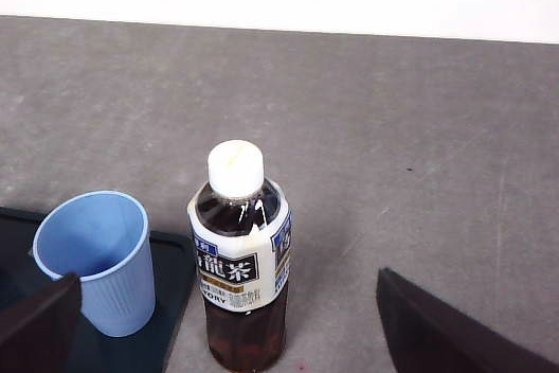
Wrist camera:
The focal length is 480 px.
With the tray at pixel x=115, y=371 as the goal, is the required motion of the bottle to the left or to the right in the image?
left
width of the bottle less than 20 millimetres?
no
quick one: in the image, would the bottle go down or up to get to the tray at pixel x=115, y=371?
down
